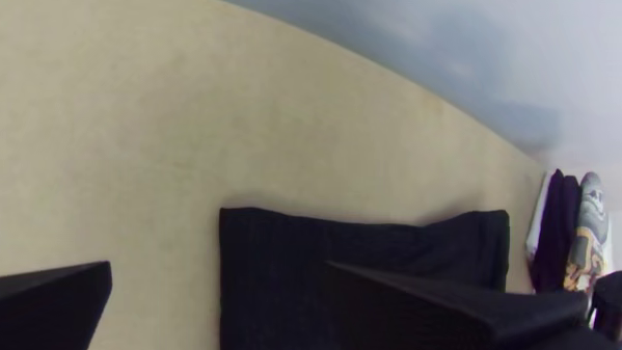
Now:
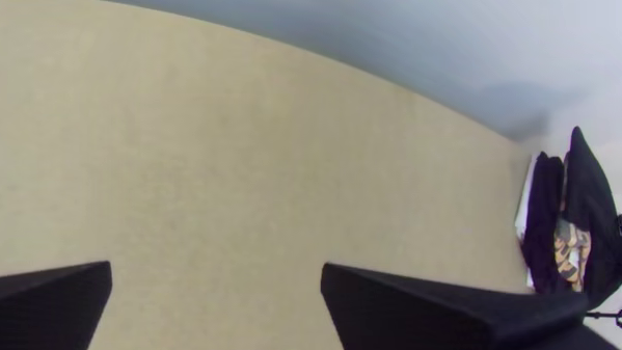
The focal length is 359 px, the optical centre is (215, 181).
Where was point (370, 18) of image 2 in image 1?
[395, 11]
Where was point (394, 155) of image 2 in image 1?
[415, 166]
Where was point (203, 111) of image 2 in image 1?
[209, 106]
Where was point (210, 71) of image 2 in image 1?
[220, 58]
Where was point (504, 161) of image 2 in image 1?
[519, 175]
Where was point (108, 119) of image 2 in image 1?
[95, 112]
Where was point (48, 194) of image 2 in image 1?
[21, 200]
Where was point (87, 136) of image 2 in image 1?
[70, 131]
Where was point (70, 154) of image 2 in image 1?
[48, 152]
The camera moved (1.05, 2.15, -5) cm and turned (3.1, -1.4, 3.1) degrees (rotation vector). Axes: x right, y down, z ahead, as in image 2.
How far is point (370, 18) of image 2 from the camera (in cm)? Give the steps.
Same point in image 1: (395, 11)
Lens distortion: too large to triangulate
Estimated depth ≈ 45.2 cm
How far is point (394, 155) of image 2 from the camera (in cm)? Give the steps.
Same point in image 1: (415, 166)
Lens distortion: too large to triangulate
Estimated depth ≈ 38.6 cm
